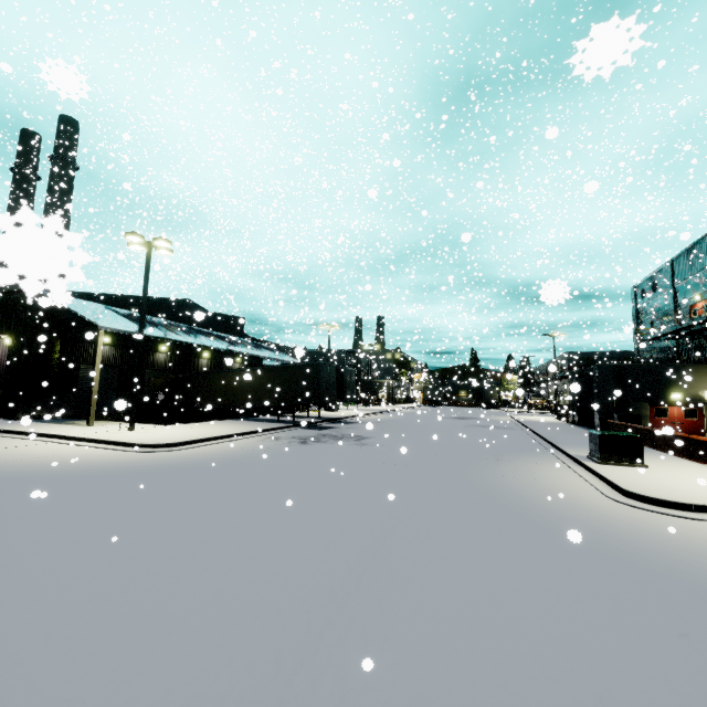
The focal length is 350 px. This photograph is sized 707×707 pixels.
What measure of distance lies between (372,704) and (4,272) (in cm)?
393

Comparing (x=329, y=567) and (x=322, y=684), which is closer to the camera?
(x=322, y=684)

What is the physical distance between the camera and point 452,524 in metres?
7.07

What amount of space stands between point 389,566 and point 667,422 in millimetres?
28052

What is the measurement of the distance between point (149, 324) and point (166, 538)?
23.6 meters

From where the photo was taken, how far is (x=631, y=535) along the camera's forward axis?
268 inches

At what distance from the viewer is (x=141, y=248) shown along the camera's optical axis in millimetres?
19047

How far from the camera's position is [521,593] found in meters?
4.64

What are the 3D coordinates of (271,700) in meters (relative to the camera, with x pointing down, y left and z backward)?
(2.86, 0.68, -2.91)

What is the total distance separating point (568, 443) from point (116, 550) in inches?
780

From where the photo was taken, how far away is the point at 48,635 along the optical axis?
3580mm

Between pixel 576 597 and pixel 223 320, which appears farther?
pixel 223 320

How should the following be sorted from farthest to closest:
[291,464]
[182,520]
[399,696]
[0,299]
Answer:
[0,299] > [291,464] > [182,520] > [399,696]

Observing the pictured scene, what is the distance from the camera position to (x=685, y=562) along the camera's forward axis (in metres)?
5.71

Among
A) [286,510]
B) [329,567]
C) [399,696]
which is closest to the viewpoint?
[399,696]

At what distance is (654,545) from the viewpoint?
637cm

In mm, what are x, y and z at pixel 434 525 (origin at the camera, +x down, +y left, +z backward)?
(3390, -1602, -6977)

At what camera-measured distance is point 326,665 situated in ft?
10.8

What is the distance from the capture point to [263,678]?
3.13m

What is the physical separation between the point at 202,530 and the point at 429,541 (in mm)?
4028

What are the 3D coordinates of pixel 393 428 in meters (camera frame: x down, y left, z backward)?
(5.55, -3.00, -26.33)

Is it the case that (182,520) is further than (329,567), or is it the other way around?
(182,520)

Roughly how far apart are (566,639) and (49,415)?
11197 mm
